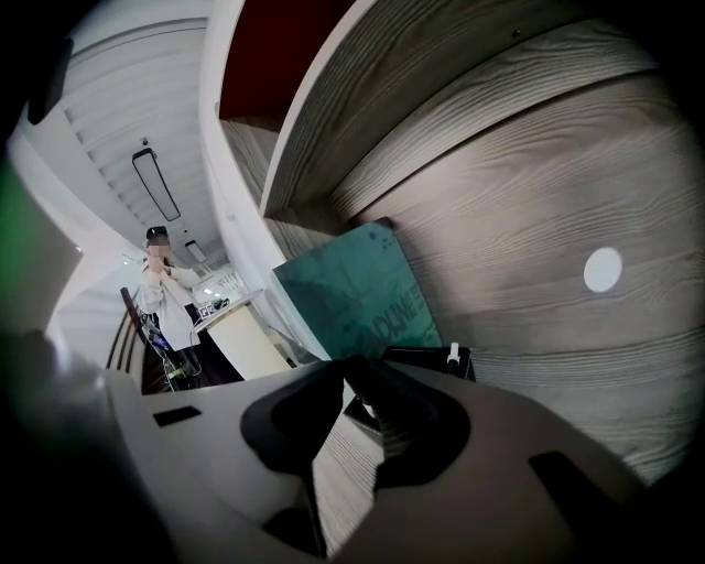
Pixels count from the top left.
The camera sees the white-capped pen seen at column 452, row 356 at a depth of 12.4cm.
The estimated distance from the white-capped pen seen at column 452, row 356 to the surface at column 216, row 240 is 456.8cm.
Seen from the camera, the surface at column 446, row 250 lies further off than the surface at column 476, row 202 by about 5.0cm.
